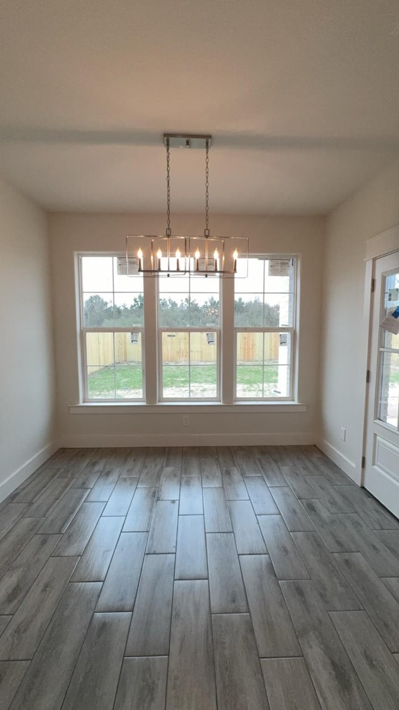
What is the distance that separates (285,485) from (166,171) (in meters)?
2.87

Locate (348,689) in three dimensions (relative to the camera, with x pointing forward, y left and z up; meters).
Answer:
(1.17, -0.59, -1.33)

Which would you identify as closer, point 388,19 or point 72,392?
point 388,19

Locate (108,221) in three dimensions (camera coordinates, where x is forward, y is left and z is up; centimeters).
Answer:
(328, 101, 148)

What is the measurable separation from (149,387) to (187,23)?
9.51 feet

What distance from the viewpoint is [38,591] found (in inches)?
63.3

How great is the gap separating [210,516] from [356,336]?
2052 millimetres

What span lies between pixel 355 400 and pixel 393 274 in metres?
1.16

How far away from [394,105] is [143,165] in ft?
5.44

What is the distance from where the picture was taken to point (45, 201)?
2.97m

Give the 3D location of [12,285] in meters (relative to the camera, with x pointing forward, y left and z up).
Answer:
(2.65, 1.69, 0.63)

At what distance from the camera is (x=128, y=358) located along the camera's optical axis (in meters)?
3.52

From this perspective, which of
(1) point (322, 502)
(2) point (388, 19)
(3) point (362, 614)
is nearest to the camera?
(2) point (388, 19)

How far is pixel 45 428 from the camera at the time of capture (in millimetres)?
3209

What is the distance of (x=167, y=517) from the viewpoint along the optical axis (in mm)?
2211

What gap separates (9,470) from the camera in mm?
2566

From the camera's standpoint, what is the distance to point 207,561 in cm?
180

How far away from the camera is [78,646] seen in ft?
4.37

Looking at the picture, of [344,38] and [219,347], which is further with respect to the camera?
[219,347]

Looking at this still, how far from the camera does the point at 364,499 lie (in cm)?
246

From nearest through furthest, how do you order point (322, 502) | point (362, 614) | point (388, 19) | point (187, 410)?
point (388, 19)
point (362, 614)
point (322, 502)
point (187, 410)

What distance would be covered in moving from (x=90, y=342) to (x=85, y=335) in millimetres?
99

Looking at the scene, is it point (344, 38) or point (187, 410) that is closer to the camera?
point (344, 38)
